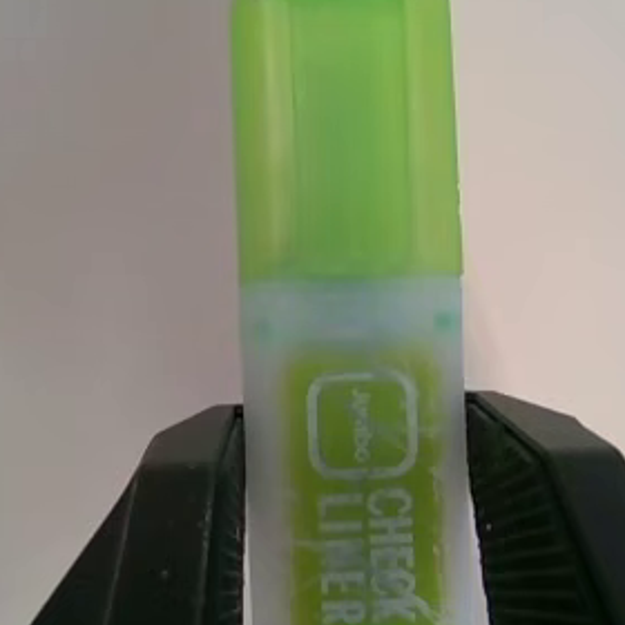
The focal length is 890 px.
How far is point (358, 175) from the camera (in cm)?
8.8
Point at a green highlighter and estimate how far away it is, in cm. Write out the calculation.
Pixel: (342, 68)
Opposite edges: (248, 443), (462, 433)
Size in the image = sqrt((462 - 248)^2 + (443 - 433)^2) = 214 px
Actual size ≈ 2.2 cm
Distance from the camera = focal length * actual size / size in the image = 890 * 2.2 / 214 = 9.1 cm
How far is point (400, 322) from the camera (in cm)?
8.9
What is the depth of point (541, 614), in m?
0.071
